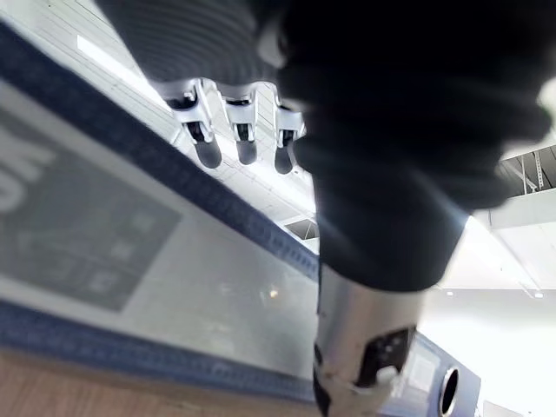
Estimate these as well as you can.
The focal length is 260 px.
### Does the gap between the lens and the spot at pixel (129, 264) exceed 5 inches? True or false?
False.

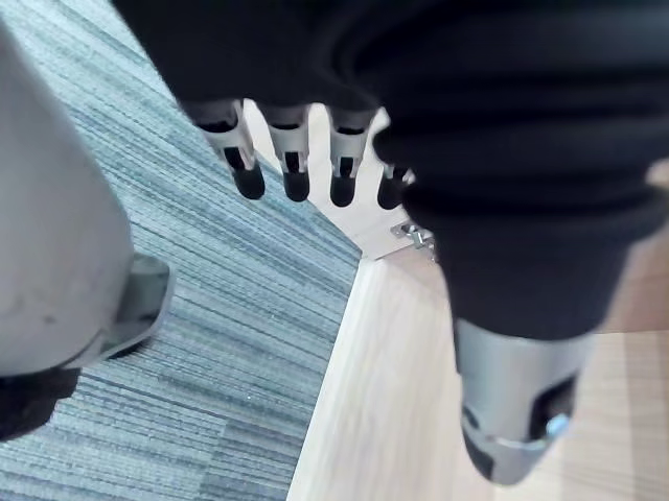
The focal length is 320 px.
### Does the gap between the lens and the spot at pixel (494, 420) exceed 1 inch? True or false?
True.

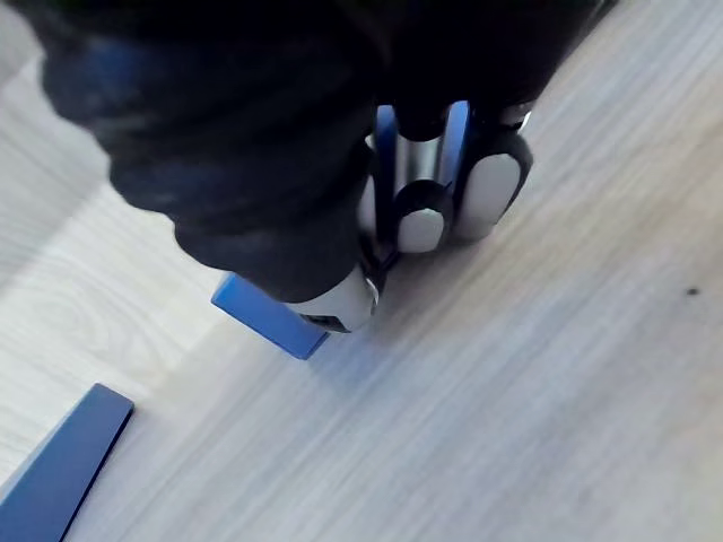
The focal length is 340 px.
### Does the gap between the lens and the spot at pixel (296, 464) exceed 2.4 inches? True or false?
True.

